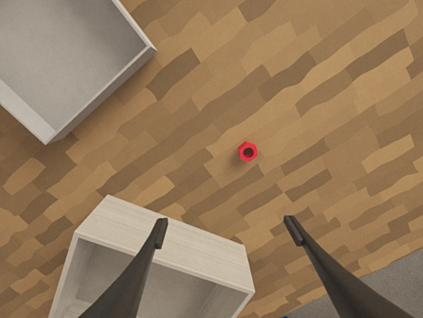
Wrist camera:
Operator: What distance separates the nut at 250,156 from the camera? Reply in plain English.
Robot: Its depth is about 9.1 inches.
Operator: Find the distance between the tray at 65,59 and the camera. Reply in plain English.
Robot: Around 7.7 inches.
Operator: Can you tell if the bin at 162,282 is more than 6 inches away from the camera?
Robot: yep
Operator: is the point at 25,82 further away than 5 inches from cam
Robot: yep
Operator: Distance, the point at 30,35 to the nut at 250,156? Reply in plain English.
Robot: About 9.6 inches apart.
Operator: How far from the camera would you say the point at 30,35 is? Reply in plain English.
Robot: It's about 7.4 inches away.
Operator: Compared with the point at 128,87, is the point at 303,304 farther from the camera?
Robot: yep
